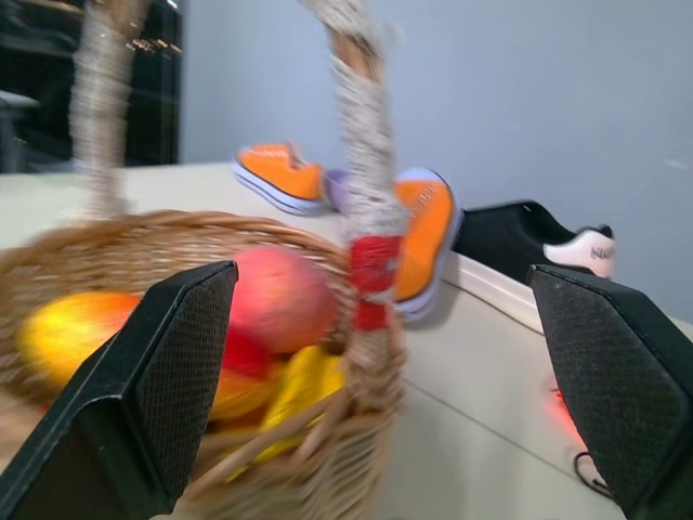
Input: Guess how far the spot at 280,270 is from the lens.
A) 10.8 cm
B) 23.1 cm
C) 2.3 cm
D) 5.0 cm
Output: B
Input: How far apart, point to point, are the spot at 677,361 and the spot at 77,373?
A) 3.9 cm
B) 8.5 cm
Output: B
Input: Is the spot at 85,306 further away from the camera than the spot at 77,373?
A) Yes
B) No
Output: A
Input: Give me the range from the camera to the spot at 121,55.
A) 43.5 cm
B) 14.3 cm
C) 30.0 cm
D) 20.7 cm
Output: D
